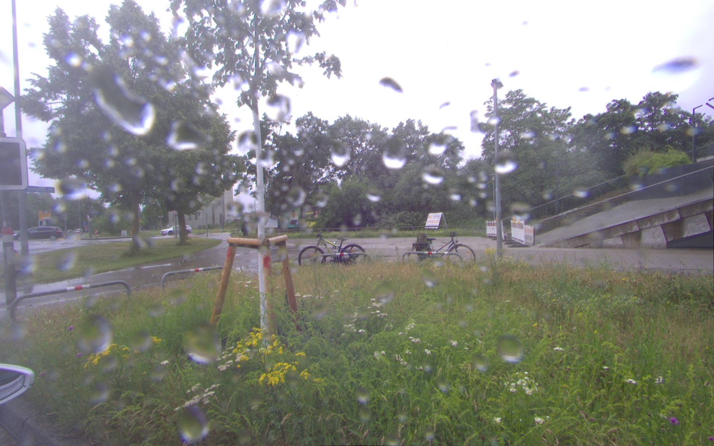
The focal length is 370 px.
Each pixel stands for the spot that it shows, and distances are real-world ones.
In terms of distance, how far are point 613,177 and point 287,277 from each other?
40156 mm

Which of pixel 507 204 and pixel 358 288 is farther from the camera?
pixel 507 204

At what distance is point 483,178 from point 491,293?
38792 mm

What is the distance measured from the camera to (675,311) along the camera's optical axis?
4.58 metres

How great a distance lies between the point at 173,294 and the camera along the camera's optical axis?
621 centimetres

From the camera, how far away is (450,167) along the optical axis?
46057mm

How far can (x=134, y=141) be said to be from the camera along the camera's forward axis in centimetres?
1459

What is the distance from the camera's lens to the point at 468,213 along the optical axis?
39.2 meters

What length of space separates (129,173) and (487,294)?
17.3m

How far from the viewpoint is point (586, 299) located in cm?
426

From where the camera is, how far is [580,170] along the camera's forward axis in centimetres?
3541

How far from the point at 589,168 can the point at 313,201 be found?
29349 millimetres

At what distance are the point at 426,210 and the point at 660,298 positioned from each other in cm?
3995

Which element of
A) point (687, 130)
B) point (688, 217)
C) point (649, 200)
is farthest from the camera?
point (687, 130)

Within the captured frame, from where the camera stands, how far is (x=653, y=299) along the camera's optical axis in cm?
502

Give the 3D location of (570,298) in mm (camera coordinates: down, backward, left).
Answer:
(778, -4320, -2519)

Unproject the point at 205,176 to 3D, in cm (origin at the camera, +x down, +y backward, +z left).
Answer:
(-404, -2893, 1200)

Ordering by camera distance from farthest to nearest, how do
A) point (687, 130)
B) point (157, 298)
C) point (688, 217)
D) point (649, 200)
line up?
point (687, 130)
point (649, 200)
point (688, 217)
point (157, 298)

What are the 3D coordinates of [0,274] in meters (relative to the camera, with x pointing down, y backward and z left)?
(1.27, -10.94, 10.68)

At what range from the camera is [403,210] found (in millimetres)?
43142

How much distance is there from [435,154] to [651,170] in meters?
28.0

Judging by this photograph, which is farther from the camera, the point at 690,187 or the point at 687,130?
the point at 687,130

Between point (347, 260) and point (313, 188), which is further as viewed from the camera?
point (313, 188)
